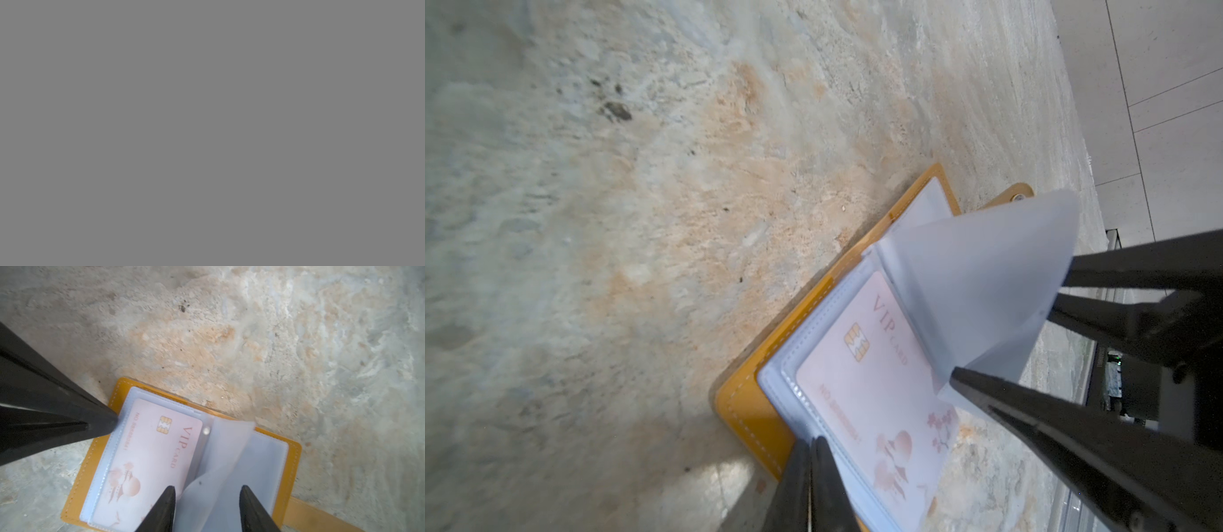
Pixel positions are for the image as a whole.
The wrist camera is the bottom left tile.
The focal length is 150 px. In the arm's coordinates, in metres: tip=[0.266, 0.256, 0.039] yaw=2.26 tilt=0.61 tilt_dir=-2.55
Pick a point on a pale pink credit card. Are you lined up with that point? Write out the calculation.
Pale pink credit card: pixel (156, 457)
Spot straight below the gripper: (201, 480)
Error right in the picture ≈ -0.035 m
Error up in the picture ≈ 0.019 m
Picture right, in the arm's axes = (cos(yaw), sin(yaw)) = (cos(2.26), sin(2.26)) = (-0.636, 0.772)
Picture up, in the arm's axes = (-sin(yaw), cos(yaw)) = (-0.772, -0.636)
Move = error right × picture right + error up × picture up = -0.035 × (-0.636, 0.772) + 0.019 × (-0.772, -0.636) = (0.008, -0.039) m
New position = tip + move = (0.266, 0.256) + (0.008, -0.039) = (0.274, 0.217) m
Distance to move = √(0.008² + (-0.039)²) = 0.040 m
Lined up (within 0.02 m)? 0.040 ≥ 0.02, so no
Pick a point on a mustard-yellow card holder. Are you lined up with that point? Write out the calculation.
Mustard-yellow card holder: pixel (295, 457)
Spot straight below the gripper: (201, 480)
Error right in the picture ≈ 0.082 m
Error up in the picture ≈ 0.016 m
Picture right, in the arm's axes = (cos(yaw), sin(yaw)) = (cos(2.26), sin(2.26)) = (-0.636, 0.772)
Picture up, in the arm's axes = (-sin(yaw), cos(yaw)) = (-0.772, -0.636)
Move = error right × picture right + error up × picture up = 0.082 × (-0.636, 0.772) + 0.016 × (-0.772, -0.636) = (-0.065, 0.053) m
New position = tip + move = (0.266, 0.256) + (-0.065, 0.053) = (0.201, 0.309) m
Distance to move = √((-0.065)² + 0.053²) = 0.084 m
Lined up (within 0.02 m)? 0.084 ≥ 0.02, so no
